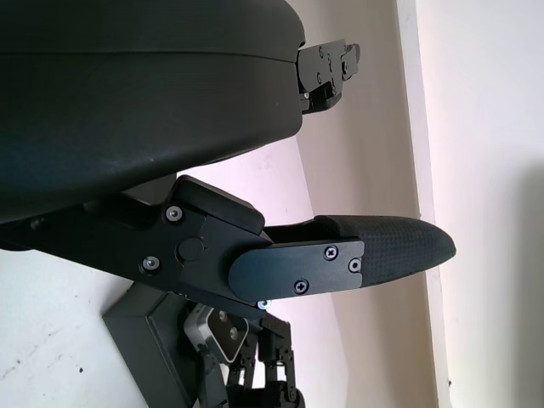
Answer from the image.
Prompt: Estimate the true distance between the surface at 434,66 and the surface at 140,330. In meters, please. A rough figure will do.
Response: 0.40 m

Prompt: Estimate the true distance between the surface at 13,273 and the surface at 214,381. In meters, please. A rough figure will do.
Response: 0.12 m

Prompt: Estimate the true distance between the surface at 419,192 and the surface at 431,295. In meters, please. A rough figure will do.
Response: 0.15 m

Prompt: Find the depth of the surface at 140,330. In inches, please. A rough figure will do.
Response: About 7 in.

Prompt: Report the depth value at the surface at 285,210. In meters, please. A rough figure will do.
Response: Approximately 0.43 m.

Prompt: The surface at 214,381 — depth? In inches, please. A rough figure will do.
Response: Maybe 8 in.

